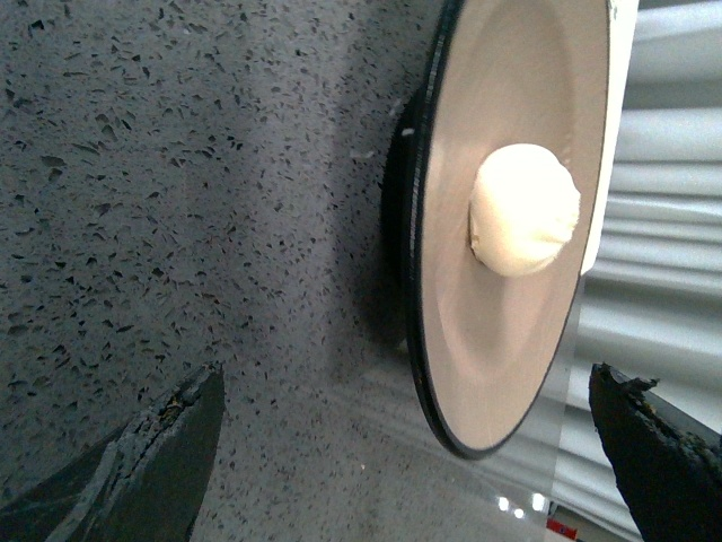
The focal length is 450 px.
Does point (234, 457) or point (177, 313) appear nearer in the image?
point (177, 313)

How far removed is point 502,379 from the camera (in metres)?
0.220

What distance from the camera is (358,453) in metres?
0.195

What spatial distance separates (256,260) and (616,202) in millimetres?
573

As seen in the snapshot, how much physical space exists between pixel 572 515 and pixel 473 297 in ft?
2.116

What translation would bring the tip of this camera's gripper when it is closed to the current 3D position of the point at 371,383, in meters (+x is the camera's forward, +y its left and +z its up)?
(0.094, 0.004, -0.024)

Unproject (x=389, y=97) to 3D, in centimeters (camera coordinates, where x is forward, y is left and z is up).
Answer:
(17.3, -1.1, 6.9)

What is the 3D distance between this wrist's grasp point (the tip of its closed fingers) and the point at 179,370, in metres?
0.057

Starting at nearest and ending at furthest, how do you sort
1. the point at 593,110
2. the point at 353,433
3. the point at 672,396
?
the point at 353,433 < the point at 593,110 < the point at 672,396

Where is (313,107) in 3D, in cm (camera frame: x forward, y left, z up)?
(14.0, 1.5, 5.3)

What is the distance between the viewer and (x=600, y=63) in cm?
23.5

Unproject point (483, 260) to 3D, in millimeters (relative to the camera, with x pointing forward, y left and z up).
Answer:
(199, -54, 7)

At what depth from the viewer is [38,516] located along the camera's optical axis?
0.061m

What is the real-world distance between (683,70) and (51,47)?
0.646 metres

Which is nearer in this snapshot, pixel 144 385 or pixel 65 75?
pixel 65 75

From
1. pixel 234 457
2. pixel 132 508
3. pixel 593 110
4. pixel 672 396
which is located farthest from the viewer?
pixel 672 396

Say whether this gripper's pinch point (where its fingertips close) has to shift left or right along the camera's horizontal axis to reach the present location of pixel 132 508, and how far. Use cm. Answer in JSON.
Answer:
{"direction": "left", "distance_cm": 4.2}

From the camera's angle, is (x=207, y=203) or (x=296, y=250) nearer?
(x=207, y=203)

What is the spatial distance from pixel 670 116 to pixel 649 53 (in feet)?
0.257

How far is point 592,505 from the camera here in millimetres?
648

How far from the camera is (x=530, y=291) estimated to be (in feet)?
0.857

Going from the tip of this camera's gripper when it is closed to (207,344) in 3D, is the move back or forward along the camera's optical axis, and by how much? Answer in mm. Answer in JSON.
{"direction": "forward", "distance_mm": 22}

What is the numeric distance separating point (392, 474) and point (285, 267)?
0.138 metres

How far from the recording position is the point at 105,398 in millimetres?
102

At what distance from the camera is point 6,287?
8.3 cm

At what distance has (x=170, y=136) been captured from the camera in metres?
0.105

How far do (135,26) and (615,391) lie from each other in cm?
12.6
